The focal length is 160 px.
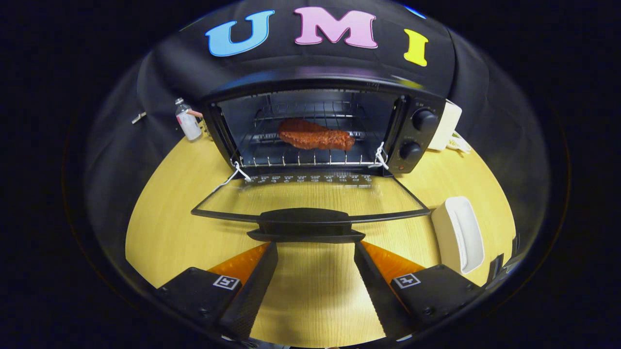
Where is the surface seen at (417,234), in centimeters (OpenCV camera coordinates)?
(15.8, 9.4, 19.4)

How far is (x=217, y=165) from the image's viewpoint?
0.32 metres

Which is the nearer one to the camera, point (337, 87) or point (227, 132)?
point (337, 87)

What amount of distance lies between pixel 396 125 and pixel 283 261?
257 mm

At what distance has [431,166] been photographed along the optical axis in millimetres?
294

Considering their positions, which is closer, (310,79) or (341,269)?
(310,79)

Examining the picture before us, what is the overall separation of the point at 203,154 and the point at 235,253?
321 millimetres

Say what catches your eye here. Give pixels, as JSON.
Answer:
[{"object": "door handle", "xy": [304, 224]}]

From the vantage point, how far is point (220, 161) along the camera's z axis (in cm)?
32.5

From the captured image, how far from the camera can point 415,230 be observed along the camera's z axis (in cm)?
19.9

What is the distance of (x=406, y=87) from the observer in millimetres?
133

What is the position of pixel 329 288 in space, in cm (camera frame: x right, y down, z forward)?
(1.7, 15.3, 15.2)

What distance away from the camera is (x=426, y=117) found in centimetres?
15.2

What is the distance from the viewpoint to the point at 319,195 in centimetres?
25.3

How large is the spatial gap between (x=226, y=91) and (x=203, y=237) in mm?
254

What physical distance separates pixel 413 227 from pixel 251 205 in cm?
26.5

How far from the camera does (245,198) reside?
0.843 ft

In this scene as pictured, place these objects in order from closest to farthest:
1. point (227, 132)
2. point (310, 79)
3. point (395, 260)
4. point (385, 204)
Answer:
point (395, 260), point (310, 79), point (227, 132), point (385, 204)
